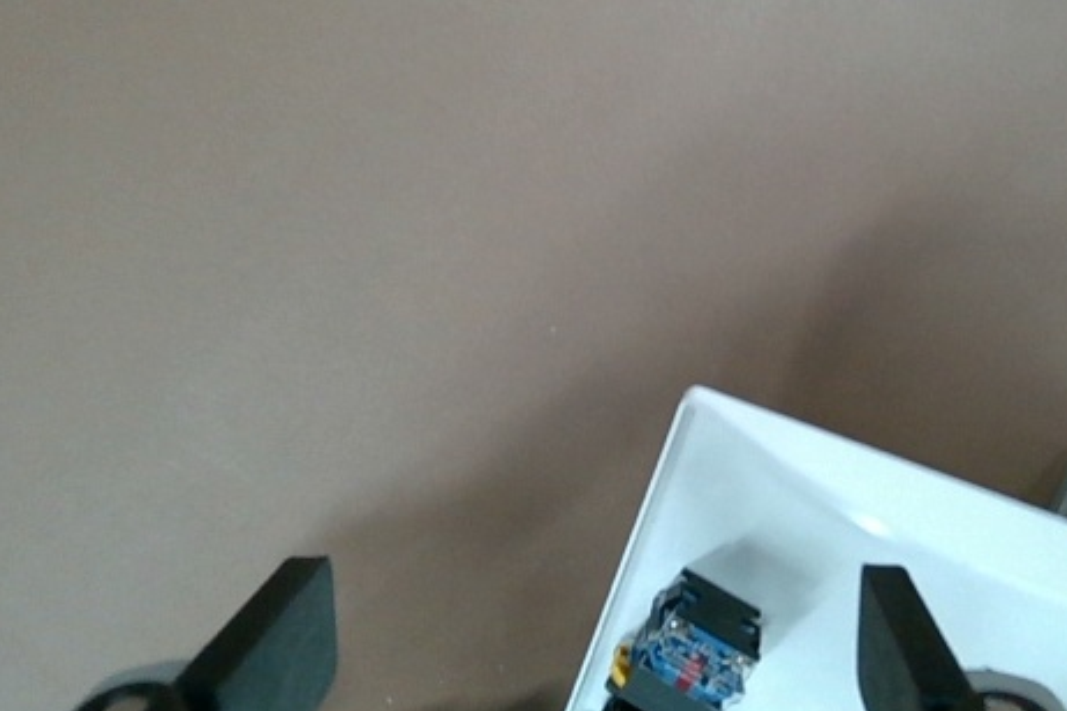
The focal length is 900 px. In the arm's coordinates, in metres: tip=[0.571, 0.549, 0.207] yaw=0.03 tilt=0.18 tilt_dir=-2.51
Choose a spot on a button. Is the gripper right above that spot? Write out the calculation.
Button: at (663, 686)
Spot straight below the gripper: (710, 291)
Error right in the image ≈ -0.006 m
Error up in the image ≈ -0.110 m
Image right, in the arm's axes = (cos(yaw), sin(yaw)) = (cos(0.03), sin(0.03)) = (1.000, 0.030)
Image up, in the arm's axes = (-sin(yaw), cos(yaw)) = (-0.030, 1.000)
Move = error right × image right + error up × image up = -0.006 × (1.000, 0.030) + (-0.110) × (-0.030, 1.000) = (-0.003, -0.110) m
Goal = tip + move = (0.571, 0.549) + (-0.003, -0.110) = (0.568, 0.439) m
Distance to move = √((-0.003)² + (-0.110)²) = 0.110 m
Lined up (within 0.02 m)? 0.110 ≥ 0.02, so no
